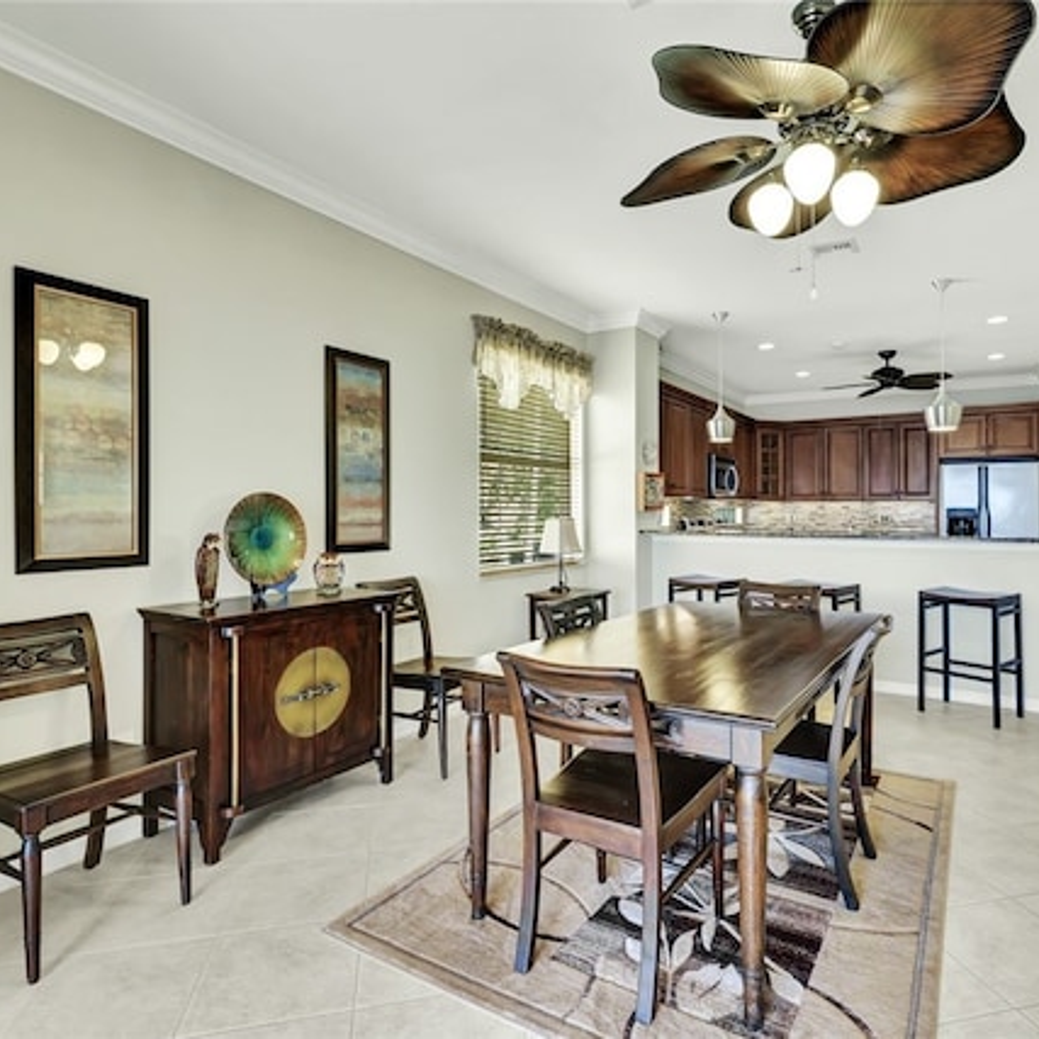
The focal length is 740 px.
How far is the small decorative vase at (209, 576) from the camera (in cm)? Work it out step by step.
Opposite edges: (209, 532), (205, 611)
True span: about 28.3 cm
Span in the image = sqrt((209 - 205)^2 + (611 - 532)^2) = 79 px
Distance from the camera = focal length * true span / span in the image = 740 * 28.3 / 79 = 265.1 cm
